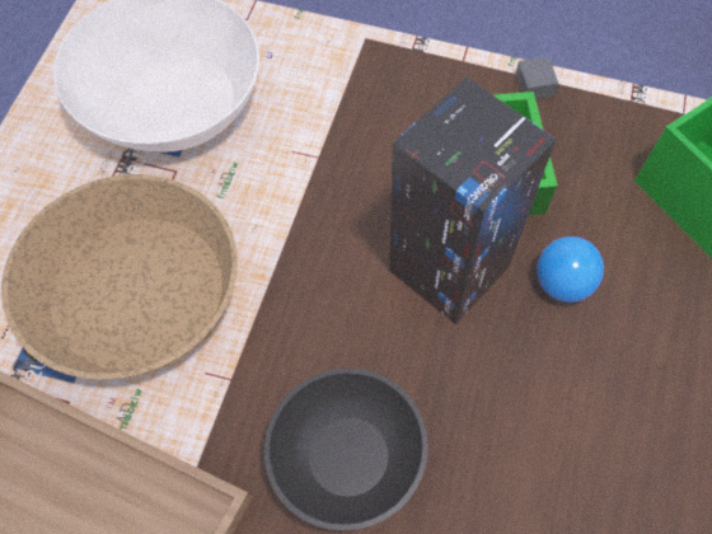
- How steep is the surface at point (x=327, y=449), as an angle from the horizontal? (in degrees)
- 0 deg
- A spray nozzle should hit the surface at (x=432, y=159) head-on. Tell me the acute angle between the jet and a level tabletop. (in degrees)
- 90 deg
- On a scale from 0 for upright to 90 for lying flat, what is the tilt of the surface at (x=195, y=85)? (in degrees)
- 90 deg
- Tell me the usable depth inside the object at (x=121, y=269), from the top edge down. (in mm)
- 30 millimetres
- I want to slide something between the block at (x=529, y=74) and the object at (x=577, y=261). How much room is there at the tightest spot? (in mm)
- 137 millimetres
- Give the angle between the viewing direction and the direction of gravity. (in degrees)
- 28 deg
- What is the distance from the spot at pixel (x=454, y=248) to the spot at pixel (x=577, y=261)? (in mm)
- 97 millimetres
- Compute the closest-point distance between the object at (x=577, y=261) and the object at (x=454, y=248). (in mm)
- 17 millimetres
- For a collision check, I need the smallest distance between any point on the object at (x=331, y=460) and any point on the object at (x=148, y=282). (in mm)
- 63 millimetres
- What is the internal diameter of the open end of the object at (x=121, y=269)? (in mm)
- 136 millimetres
